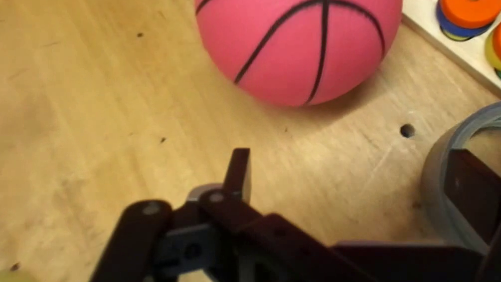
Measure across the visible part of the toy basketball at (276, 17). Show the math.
Physical size ~ 10.8 cm
Endpoints: (196, 17), (401, 17)
Apparent size = 401 - 196 = 205 px
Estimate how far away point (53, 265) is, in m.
0.268
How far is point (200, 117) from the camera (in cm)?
27.7
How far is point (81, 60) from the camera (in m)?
0.310
